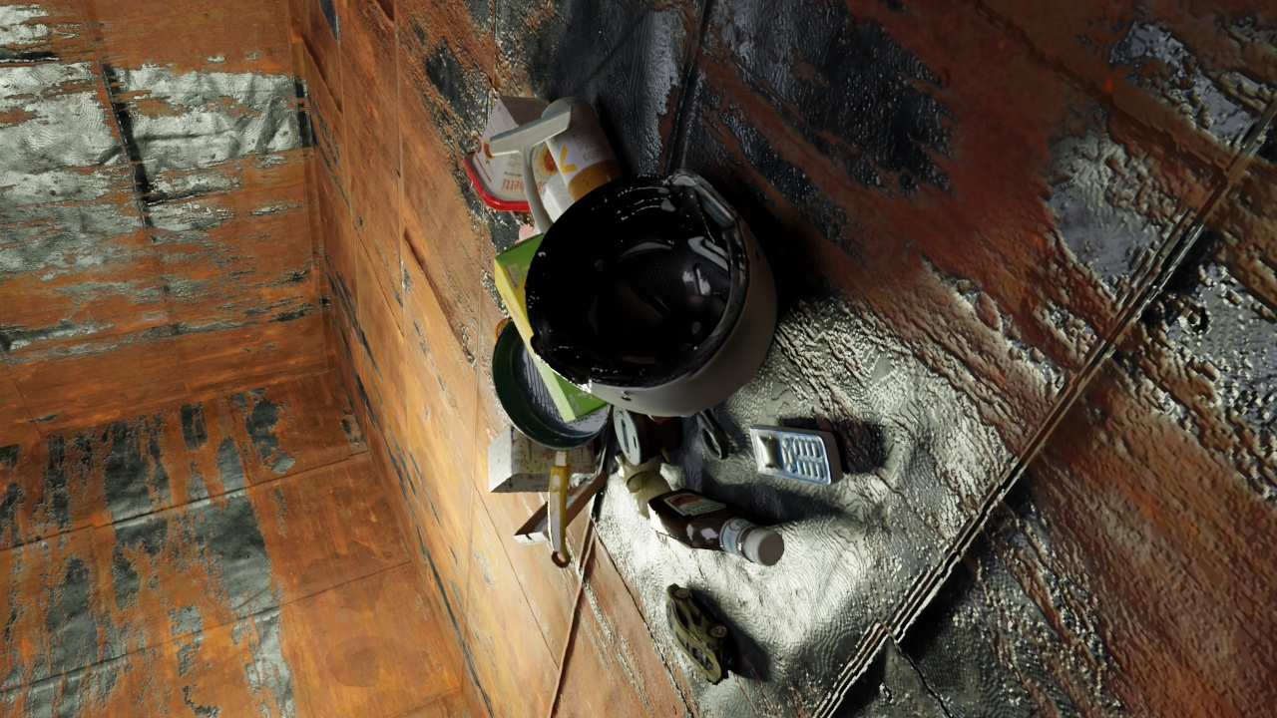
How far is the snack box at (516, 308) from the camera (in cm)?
109.7
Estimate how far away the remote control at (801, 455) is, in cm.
87.2
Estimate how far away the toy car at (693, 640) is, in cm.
115.8
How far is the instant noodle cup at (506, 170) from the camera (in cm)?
121.8
